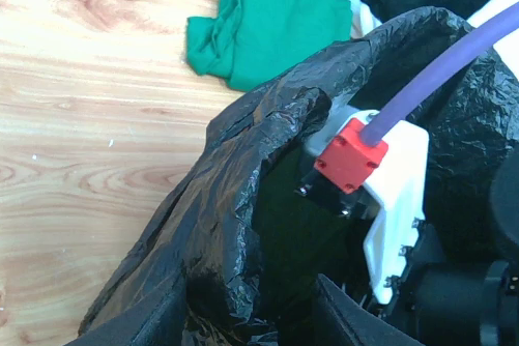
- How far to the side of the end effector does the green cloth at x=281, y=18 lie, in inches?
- For the green cloth at x=281, y=18: 1.0 inches to the right.
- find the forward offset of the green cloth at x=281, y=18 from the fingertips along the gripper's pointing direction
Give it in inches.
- About 16.1 inches, forward only.
